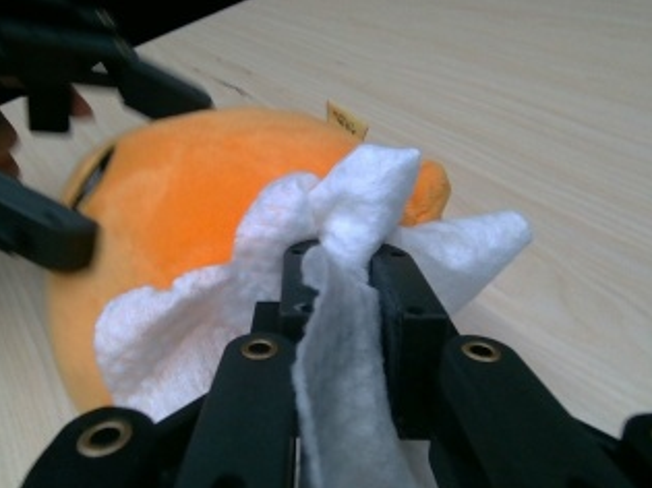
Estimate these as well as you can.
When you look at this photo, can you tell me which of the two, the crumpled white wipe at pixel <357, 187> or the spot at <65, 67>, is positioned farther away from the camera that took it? the spot at <65, 67>
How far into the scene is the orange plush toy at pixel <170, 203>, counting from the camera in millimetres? 111mm
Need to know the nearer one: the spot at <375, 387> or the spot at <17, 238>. the spot at <375, 387>
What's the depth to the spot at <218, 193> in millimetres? 112mm
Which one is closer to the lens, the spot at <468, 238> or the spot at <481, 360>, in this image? the spot at <481, 360>
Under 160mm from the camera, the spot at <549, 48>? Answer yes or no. no
